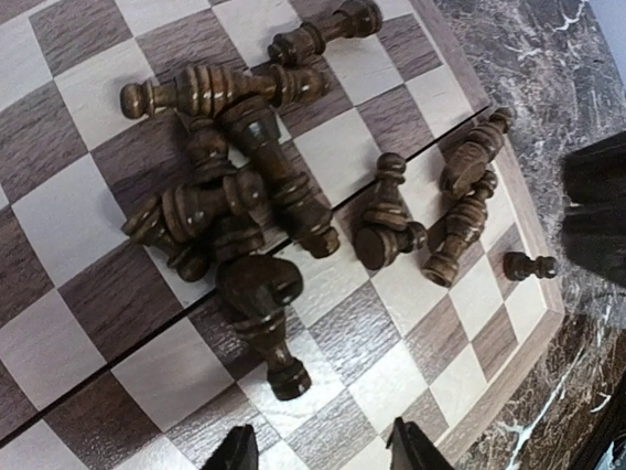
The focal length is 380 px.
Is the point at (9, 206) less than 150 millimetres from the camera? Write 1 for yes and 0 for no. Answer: 1
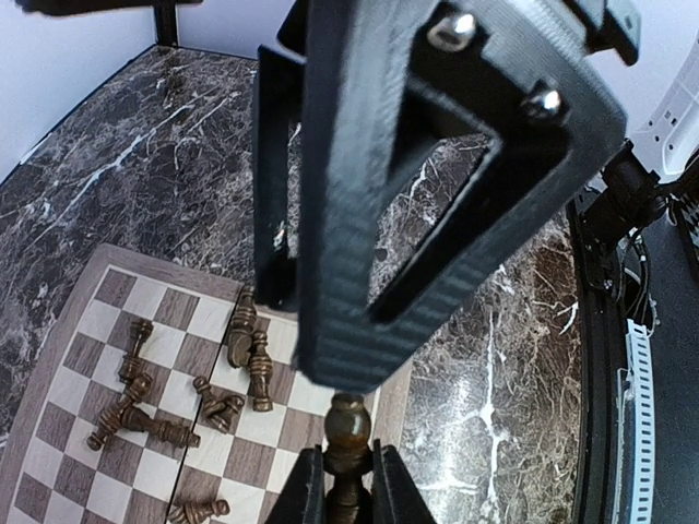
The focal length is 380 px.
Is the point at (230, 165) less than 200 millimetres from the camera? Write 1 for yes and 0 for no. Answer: 0
